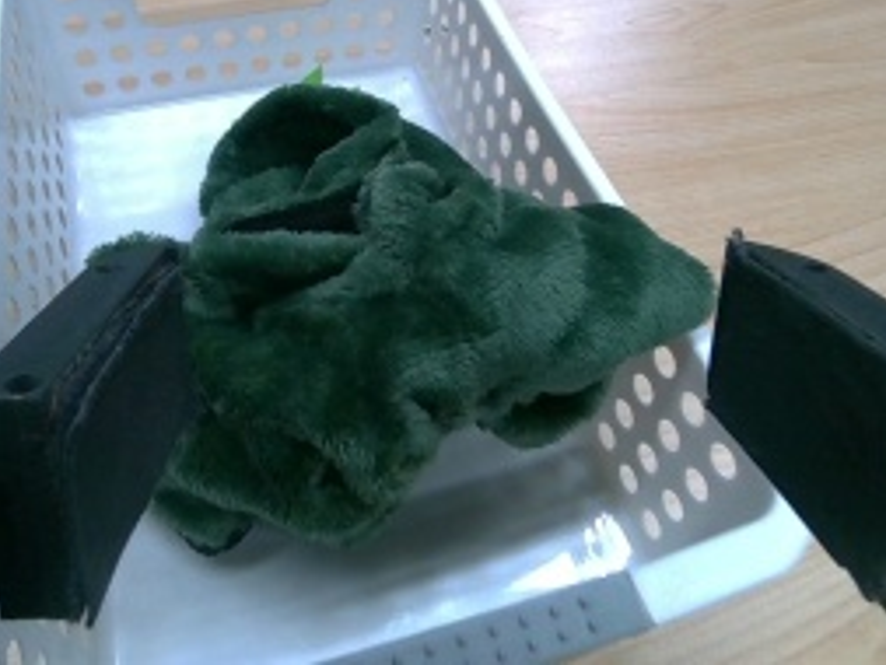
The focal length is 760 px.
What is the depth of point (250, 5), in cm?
37.9
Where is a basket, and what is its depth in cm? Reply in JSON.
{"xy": [565, 544], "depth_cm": 22.5}
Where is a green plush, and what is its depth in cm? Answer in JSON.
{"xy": [414, 306], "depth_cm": 16.3}
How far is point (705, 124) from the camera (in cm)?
34.5
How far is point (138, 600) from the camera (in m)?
0.21
